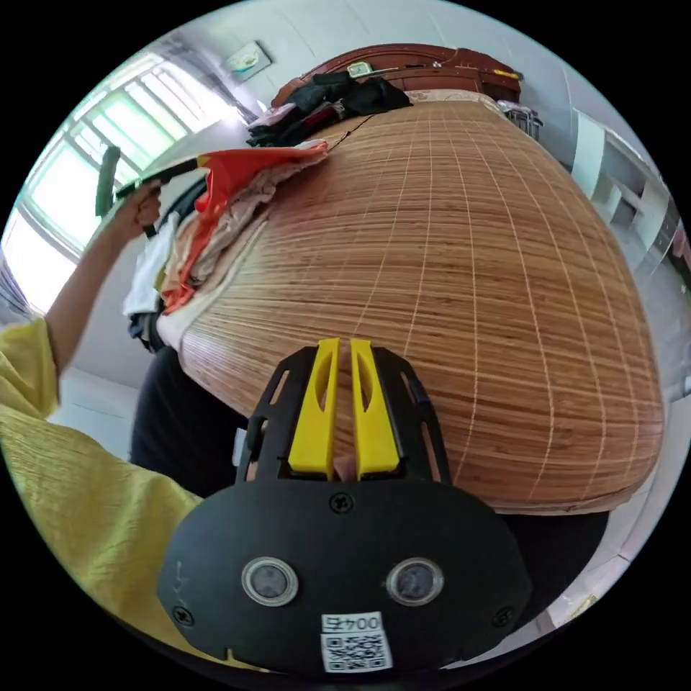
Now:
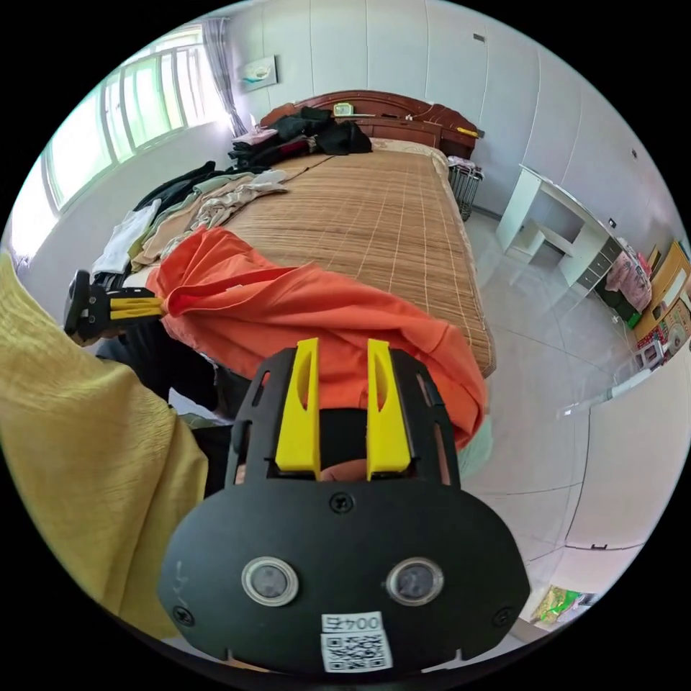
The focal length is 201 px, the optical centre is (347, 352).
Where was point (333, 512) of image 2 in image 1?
on the gripper
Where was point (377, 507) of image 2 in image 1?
on the gripper
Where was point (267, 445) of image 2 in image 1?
on the gripper
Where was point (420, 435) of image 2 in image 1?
on the gripper
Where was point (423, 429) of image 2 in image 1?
on the gripper
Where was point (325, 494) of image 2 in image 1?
on the gripper
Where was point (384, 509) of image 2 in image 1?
on the gripper
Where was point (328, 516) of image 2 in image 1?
on the gripper
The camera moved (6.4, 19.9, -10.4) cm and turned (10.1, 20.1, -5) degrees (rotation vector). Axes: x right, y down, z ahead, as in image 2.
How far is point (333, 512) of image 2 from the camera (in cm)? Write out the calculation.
In image 1: it moves with the camera, so can't triangulate
Depth by eye ≈ 4.2 cm
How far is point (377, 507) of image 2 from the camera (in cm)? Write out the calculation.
In image 1: it moves with the camera, so can't triangulate
Depth by eye ≈ 4.3 cm
